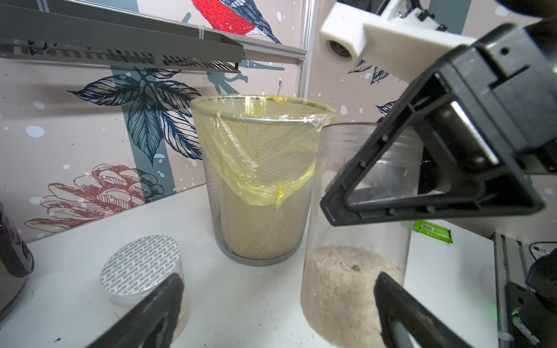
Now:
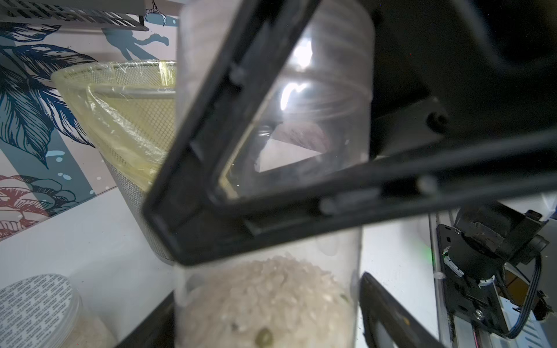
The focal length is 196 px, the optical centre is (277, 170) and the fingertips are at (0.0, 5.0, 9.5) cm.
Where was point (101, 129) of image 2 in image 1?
[218, 141]
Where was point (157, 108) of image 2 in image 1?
[256, 129]
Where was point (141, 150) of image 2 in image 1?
[240, 158]
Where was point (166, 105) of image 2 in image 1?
[262, 128]
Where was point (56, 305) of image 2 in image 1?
[171, 256]
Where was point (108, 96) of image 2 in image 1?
[229, 119]
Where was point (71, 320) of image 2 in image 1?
[178, 269]
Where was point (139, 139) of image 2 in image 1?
[240, 150]
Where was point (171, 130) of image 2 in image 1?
[261, 146]
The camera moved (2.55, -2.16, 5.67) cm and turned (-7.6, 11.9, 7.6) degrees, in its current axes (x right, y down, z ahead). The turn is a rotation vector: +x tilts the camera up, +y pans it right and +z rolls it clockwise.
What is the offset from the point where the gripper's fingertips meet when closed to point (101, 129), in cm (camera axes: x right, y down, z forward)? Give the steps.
Same point in image 1: (218, 141)
Lens distortion: small
With the camera's turn undone = (218, 141) rotated by (7.6, -11.9, -7.6) degrees = (162, 122)
Parallax in x = 162 - 101 = 61 px
Pixels from centre = 162 - 277 = -115 px
Depth = (focal length · move right - pixels from centre · move ahead) / parallax = (196 · 2.55 - (-115) · 5.67) / 61 = (499.8 - (-652.05)) / 61 = 1151.85 / 61 = 18.9 cm
Right of the camera ≈ -17.0 cm
Down from the camera ≈ -3.7 cm
From the fingertips = (right, down, depth) - fingertips = (-17.0, -3.7, 18.9) - (0.0, 5.0, 9.5) = (-17.0, -8.7, 9.4) cm
Would the fingertips close on that exact spot? no
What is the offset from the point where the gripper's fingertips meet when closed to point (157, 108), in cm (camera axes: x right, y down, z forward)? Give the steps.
Same point in image 1: (256, 129)
Lens distortion: small
With the camera's turn undone = (256, 129) rotated by (7.6, -11.9, -7.6) degrees = (204, 104)
Parallax in x = 204 - 157 = 47 px
Pixels from centre = 204 - 277 = -73 px
Depth = (focal length · move right - pixels from centre · move ahead) / parallax = (196 · 2.55 - (-73) · 5.67) / 47 = (499.8 - (-413.91)) / 47 = 913.71 / 47 = 19.4 cm
Right of the camera ≈ -11.8 cm
Down from the camera ≈ -5.8 cm
From the fingertips = (right, down, depth) - fingertips = (-11.8, -5.8, 19.4) - (0.0, 5.0, 9.5) = (-11.8, -10.8, 9.9) cm
Would the fingertips close on that exact spot? no
